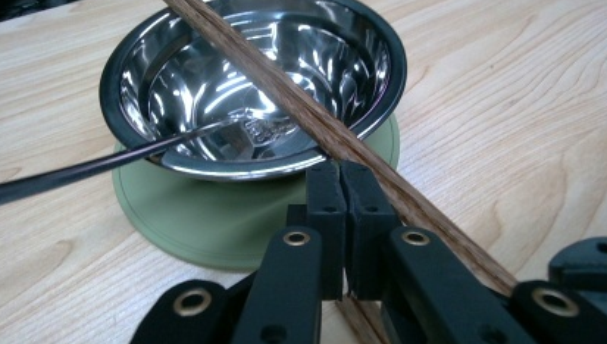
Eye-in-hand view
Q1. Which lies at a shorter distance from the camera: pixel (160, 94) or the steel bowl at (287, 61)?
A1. Going with pixel (160, 94).

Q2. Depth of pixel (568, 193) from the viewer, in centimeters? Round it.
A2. Somewhere near 16 centimeters.

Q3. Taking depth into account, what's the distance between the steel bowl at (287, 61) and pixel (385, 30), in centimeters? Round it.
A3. Close to 6 centimeters.

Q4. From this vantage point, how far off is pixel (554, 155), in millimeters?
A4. It's 174 millimeters away.

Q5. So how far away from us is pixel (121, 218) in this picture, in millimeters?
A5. I'd estimate 160 millimeters.

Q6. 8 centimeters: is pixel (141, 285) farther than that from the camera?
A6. yes

